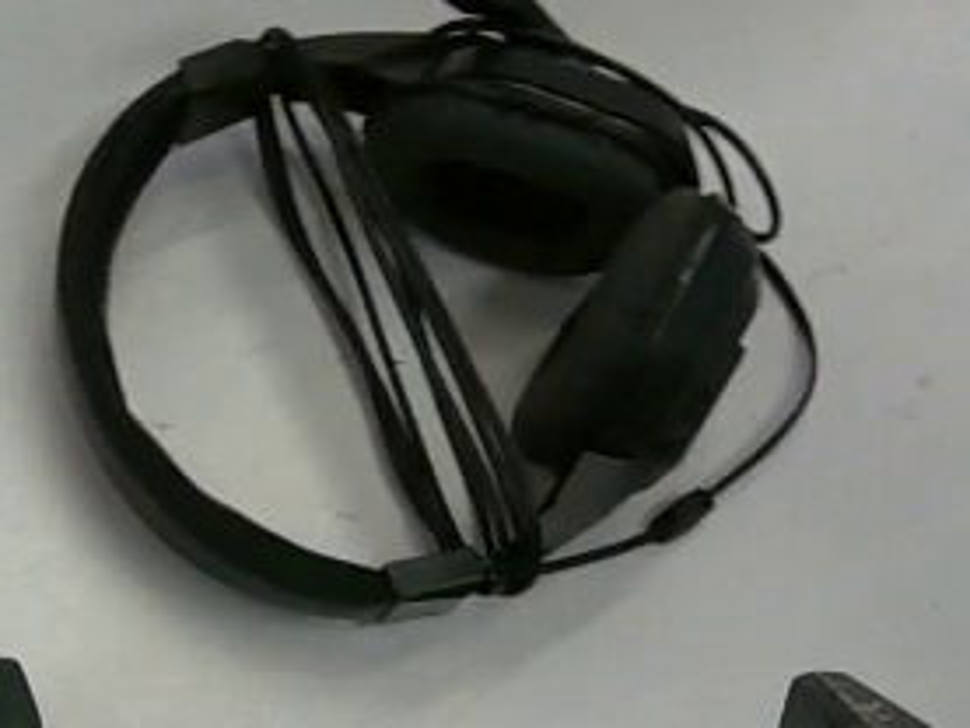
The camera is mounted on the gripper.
the earcup seen at (628, 383) estimated length (centimetres)	7.6
the earcup seen at (628, 383) physical width (centimetres)	4.4
